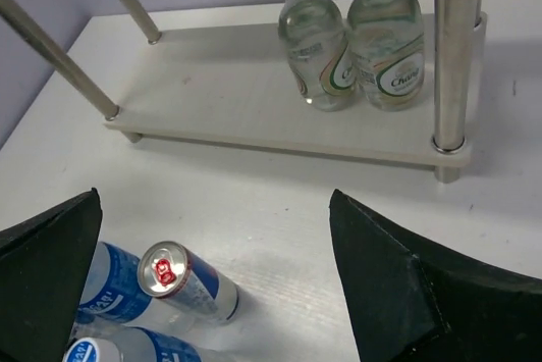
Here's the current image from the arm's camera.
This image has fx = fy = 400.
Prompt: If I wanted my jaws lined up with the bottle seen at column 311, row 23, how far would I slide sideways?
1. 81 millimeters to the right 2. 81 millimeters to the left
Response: 1. 81 millimeters to the right

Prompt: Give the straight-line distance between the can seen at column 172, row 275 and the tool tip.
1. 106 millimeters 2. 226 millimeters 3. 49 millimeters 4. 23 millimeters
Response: 2. 226 millimeters

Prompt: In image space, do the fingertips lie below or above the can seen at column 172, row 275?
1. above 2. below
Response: 1. above

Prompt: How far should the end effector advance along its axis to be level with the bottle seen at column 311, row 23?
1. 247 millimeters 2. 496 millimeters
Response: 1. 247 millimeters

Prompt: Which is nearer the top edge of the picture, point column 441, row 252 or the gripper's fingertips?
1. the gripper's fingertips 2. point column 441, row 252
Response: 1. the gripper's fingertips

